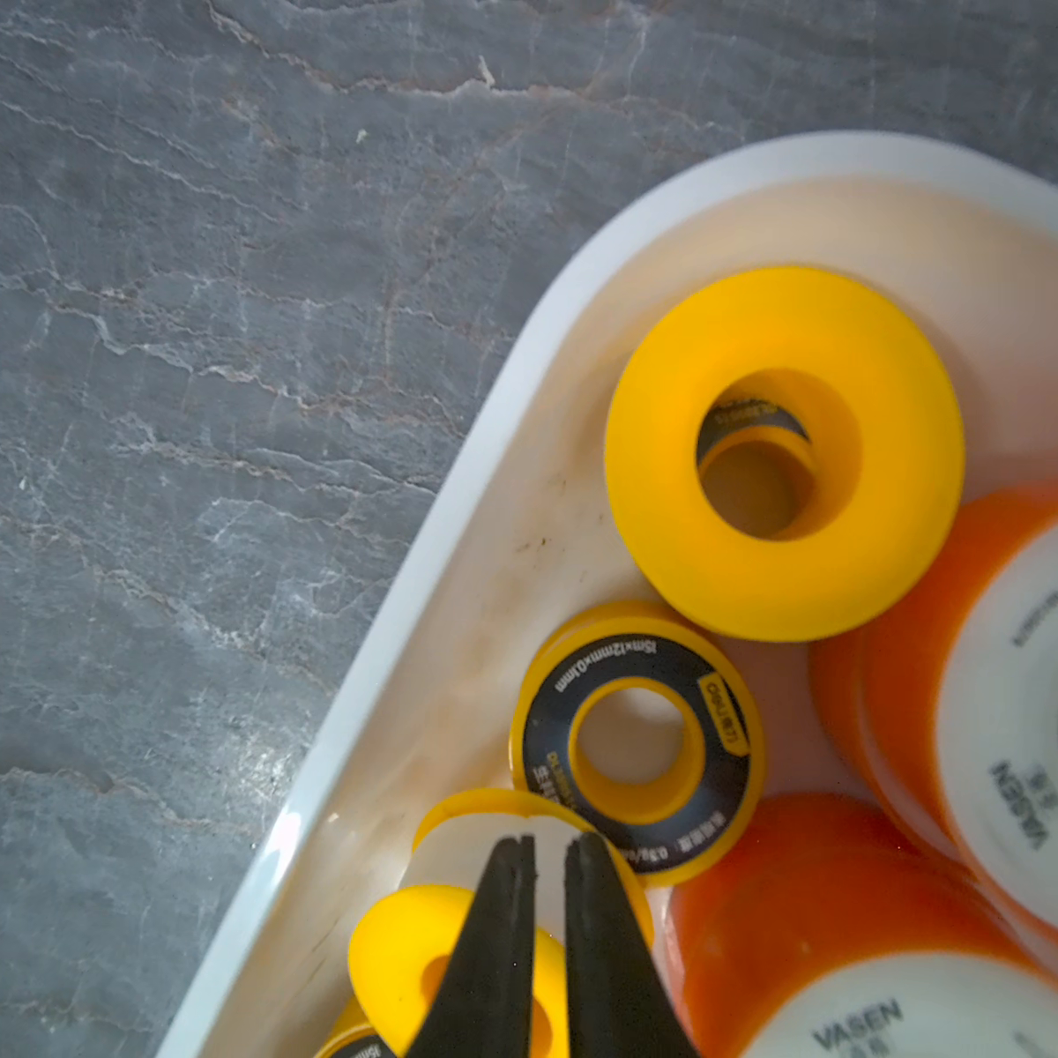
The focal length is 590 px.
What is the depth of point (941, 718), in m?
0.091
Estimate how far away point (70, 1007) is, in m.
0.159
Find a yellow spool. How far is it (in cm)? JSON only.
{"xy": [798, 339], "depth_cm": 9.8}
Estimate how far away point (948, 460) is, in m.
0.096
